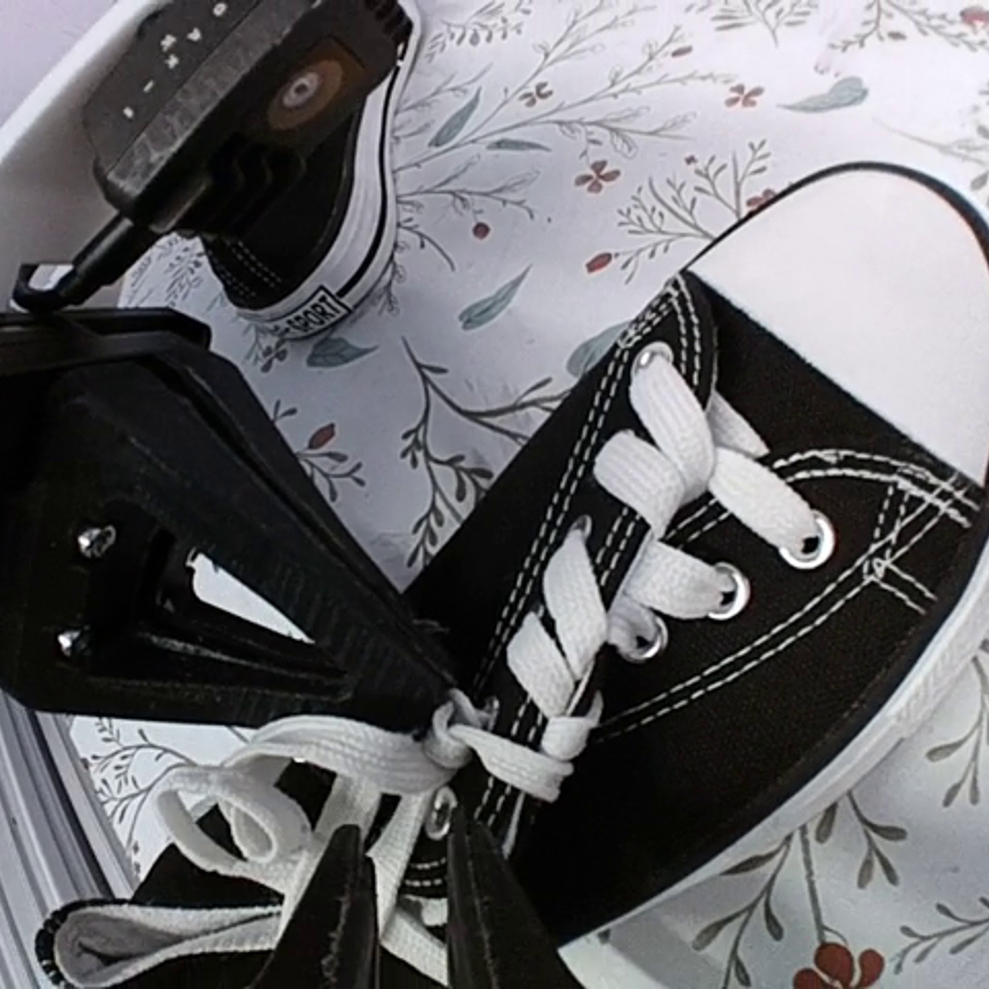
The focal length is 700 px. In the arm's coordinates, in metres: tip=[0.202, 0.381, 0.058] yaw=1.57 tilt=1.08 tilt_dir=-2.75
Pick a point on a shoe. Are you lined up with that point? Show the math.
Shoe: at (775, 505)
Where the gripper would land if lowered vertically: (555, 844)
Offset right in the picture ≈ 0.059 m
Offset up in the picture ≈ 0.044 m
Picture right, in the arm's axes = (cos(yaw), sin(yaw)) = (cos(1.57), sin(1.57)) = (0.001, 1.000)
Picture up, in the arm's axes = (-sin(yaw), cos(yaw)) = (-1.000, 0.001)
Move = offset right * picture right + offset up * picture up = 0.059 * (0.001, 1.000) + 0.044 * (-1.000, 0.001) = (-0.044, 0.059) m
Goal = tip + move = (0.202, 0.381) + (-0.044, 0.059) = (0.158, 0.440) m
Length of the move = sqrt((-0.044)^2 + 0.059^2) = 0.074 m
Lined up (within 0.02 m)? 0.074 >= 0.02, so no
